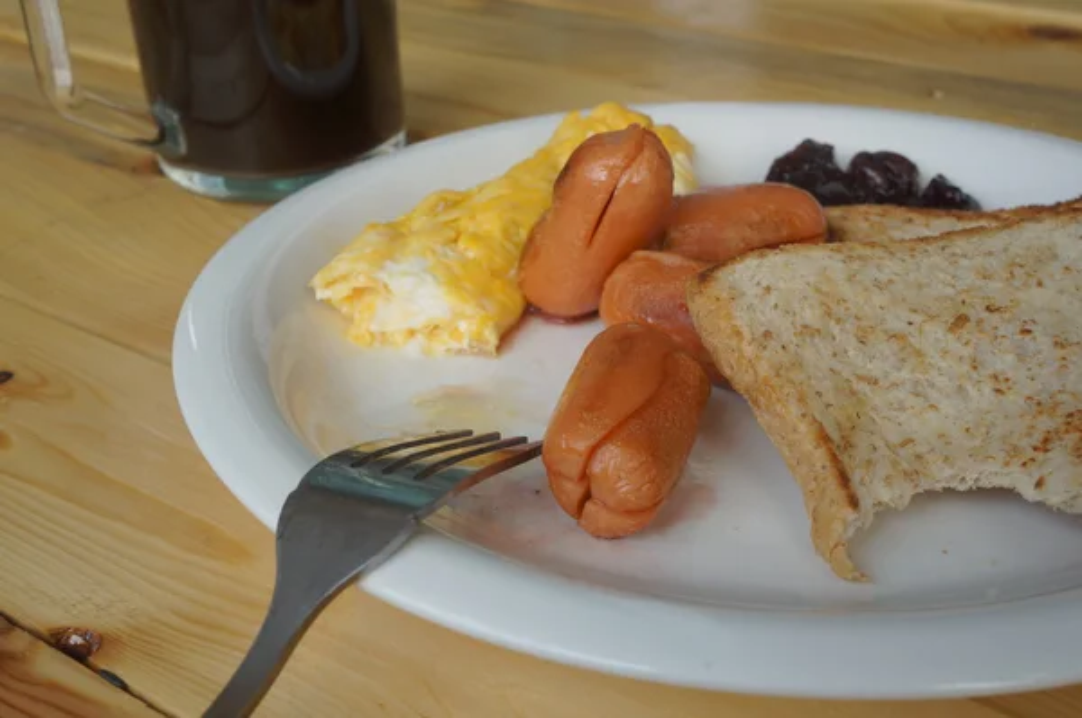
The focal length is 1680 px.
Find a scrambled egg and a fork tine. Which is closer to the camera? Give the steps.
Scrambled egg: at (464, 251), depth ≈ 47.1 cm
Fork tine: at (404, 446), depth ≈ 37.8 cm
Depths: 37.8 < 47.1
Closer: fork tine
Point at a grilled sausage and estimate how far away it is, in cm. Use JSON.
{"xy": [624, 430], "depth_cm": 37.4}
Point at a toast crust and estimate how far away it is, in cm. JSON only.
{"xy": [783, 430], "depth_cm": 38.9}
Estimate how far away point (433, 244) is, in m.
0.470
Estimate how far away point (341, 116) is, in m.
0.547
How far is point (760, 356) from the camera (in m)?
0.403
